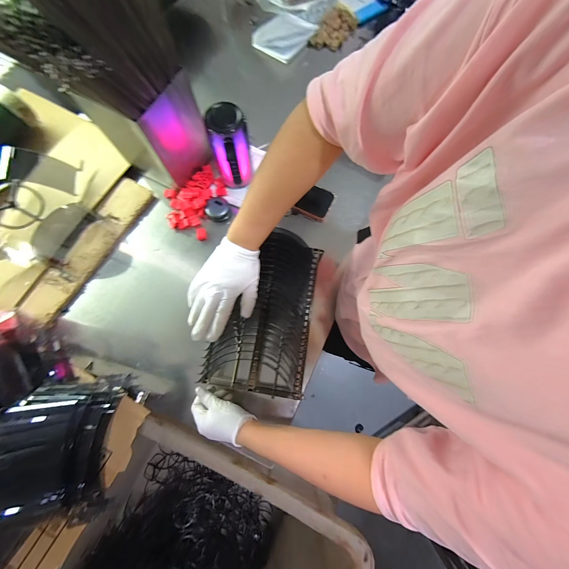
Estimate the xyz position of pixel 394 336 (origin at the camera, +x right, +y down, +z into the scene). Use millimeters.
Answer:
(132, 62, 289)

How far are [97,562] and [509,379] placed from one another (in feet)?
4.51

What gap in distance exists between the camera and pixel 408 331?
265 millimetres

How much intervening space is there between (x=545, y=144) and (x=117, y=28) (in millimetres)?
508

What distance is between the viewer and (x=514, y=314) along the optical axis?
18.8 centimetres

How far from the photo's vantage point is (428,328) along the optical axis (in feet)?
0.81

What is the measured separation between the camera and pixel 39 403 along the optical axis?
0.34 m

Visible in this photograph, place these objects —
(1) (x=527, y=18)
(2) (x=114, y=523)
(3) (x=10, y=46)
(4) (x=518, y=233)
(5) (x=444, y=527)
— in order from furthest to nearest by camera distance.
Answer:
(2) (x=114, y=523), (3) (x=10, y=46), (5) (x=444, y=527), (4) (x=518, y=233), (1) (x=527, y=18)

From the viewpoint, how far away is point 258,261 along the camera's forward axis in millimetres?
416

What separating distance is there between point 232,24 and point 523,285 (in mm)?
1123

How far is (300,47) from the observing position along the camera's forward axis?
28.82 inches

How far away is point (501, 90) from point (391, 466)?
38.8cm

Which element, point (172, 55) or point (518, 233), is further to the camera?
point (172, 55)

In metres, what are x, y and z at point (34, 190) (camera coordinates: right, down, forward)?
(-0.525, -0.197, 0.504)

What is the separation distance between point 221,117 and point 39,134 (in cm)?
50.1

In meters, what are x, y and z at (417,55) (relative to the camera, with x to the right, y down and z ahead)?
(0.104, -0.179, 0.188)

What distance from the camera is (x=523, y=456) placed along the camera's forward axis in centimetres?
18.4

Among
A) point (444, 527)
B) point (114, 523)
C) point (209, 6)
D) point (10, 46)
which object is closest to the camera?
point (444, 527)

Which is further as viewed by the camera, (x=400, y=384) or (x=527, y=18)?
(x=400, y=384)

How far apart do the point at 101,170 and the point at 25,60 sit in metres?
0.32

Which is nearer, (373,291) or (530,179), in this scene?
(530,179)

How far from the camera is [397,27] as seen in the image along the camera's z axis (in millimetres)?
199

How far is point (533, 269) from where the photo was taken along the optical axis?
0.579ft
